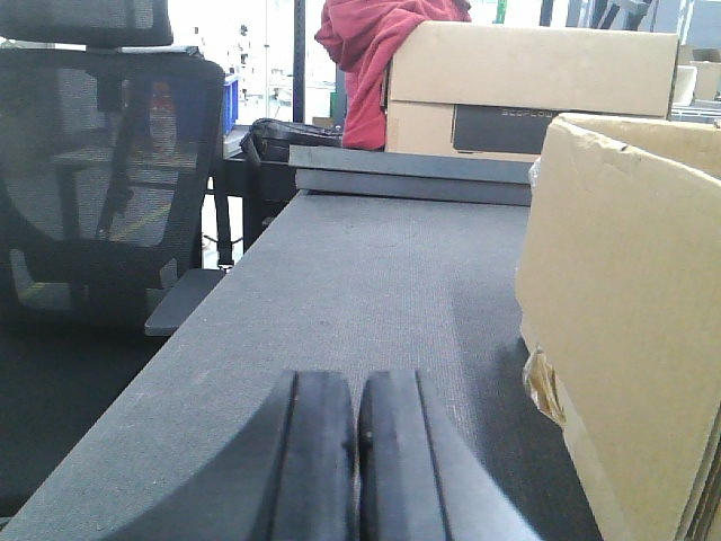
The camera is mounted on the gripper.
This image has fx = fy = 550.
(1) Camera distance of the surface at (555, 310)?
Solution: ~38.7 centimetres
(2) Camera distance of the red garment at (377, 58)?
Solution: ~102.4 centimetres
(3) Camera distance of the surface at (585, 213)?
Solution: ~34.8 centimetres
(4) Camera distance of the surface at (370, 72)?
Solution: ~103.8 centimetres
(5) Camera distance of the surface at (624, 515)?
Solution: ~25.7 centimetres
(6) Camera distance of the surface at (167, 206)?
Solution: ~121.1 centimetres
